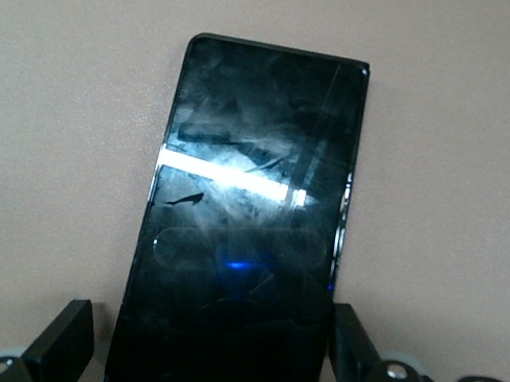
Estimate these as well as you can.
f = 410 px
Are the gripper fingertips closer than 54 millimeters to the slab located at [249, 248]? yes
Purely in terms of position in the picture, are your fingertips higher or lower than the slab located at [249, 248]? lower
